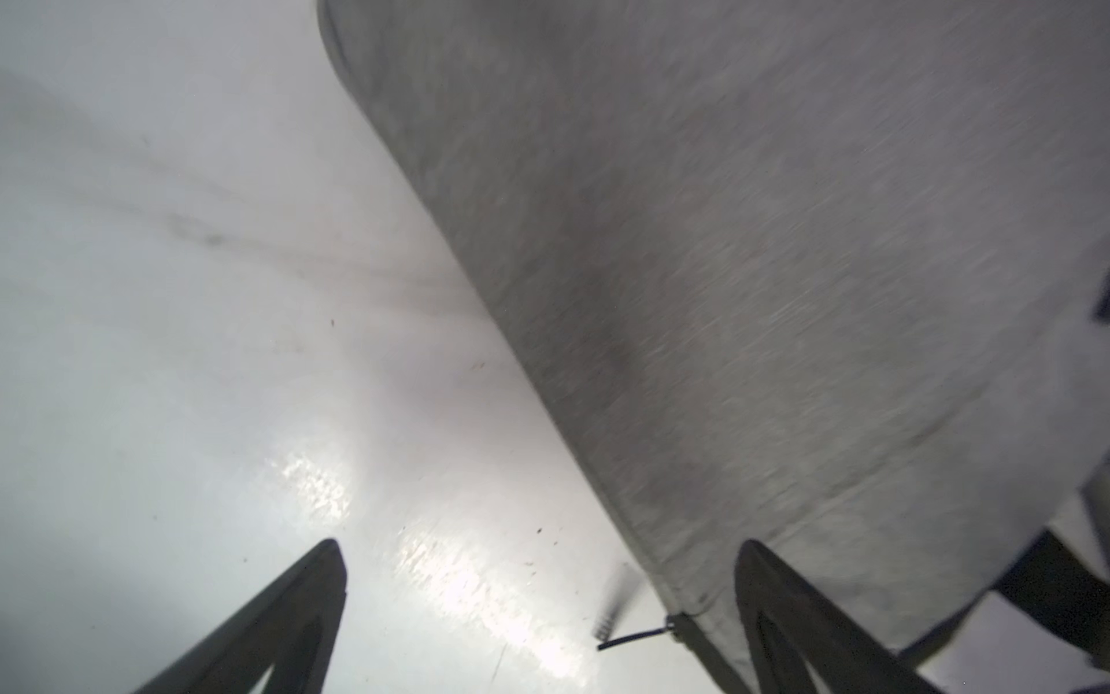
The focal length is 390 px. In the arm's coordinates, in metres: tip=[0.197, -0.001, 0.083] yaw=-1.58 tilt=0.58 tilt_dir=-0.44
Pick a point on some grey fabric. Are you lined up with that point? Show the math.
Grey fabric: pixel (769, 210)
Where the gripper would land: (508, 487)
Gap right in the picture ≈ 0.086 m
Gap up in the picture ≈ 0.096 m
Picture right, in the arm's axes = (cos(yaw), sin(yaw)) = (cos(-1.58), sin(-1.58)) = (-0.009, -1.000)
Picture up, in the arm's axes = (-sin(yaw), cos(yaw)) = (1.000, -0.009)
Move = gap right * picture right + gap up * picture up = 0.086 * (-0.009, -1.000) + 0.096 * (1.000, -0.009) = (0.095, -0.087) m
New position = tip + move = (0.197, -0.001) + (0.095, -0.087) = (0.292, -0.088) m
Distance to move = sqrt(0.095^2 + (-0.087)^2) = 0.129 m
Lined up (within 0.02 m)? 0.129 >= 0.02, so no
